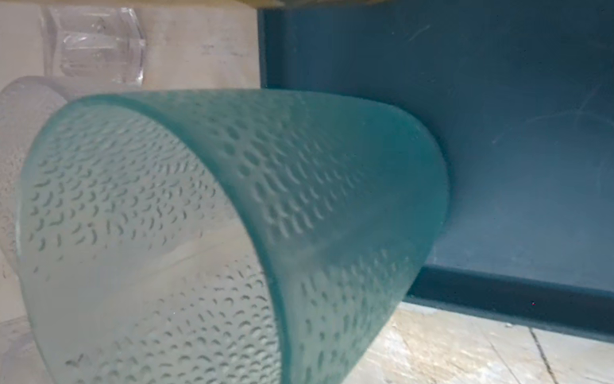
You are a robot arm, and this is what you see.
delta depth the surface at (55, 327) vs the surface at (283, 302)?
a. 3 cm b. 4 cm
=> b.
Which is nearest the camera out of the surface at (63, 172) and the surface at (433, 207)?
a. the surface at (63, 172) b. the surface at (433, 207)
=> a.
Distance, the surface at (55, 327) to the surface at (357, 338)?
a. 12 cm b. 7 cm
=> b.
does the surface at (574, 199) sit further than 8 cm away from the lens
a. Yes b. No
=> a.
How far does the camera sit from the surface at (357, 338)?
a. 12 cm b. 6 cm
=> a.
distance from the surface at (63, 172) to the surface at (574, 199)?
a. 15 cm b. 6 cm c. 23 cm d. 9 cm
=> a.
